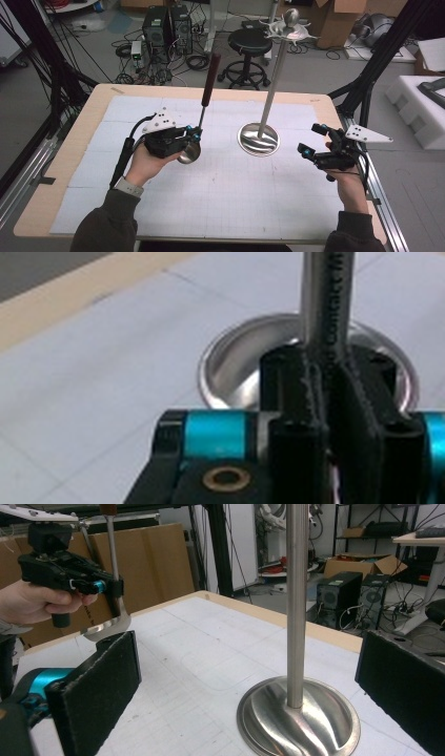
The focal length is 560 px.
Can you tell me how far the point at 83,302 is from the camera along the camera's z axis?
0.487 meters

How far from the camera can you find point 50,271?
71.34 inches

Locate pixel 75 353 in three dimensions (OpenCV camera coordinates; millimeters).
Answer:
(-103, -18, 405)

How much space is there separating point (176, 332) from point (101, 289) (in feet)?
0.386

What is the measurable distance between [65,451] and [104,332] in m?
0.118

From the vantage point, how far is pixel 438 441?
7.5 cm

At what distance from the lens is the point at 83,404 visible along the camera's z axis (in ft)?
1.188

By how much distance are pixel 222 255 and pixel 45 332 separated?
0.584ft

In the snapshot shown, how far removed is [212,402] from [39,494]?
0.372 feet

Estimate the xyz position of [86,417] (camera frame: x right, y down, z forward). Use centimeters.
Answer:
(-8.3, 2.4, 35.4)

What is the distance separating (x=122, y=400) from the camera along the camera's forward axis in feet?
1.199

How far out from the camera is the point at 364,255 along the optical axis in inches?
20.19

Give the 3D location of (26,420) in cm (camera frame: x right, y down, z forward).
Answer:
(-11.9, 2.6, 35.2)

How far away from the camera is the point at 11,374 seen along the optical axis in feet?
1.273

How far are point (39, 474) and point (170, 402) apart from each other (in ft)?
0.293

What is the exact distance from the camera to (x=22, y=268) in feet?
5.978

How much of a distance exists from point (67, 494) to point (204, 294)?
21.6 cm

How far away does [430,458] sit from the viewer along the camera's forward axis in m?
0.075
